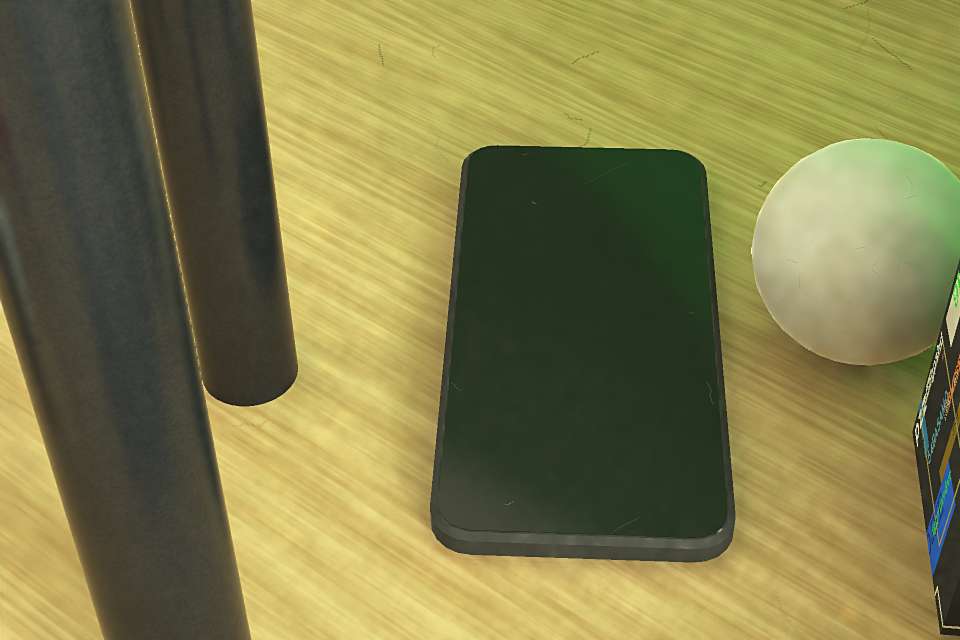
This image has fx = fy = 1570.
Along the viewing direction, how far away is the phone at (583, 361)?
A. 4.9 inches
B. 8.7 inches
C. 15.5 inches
C
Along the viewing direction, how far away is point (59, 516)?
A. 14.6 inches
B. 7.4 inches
A
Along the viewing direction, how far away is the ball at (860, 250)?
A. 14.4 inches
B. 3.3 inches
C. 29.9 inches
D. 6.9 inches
A
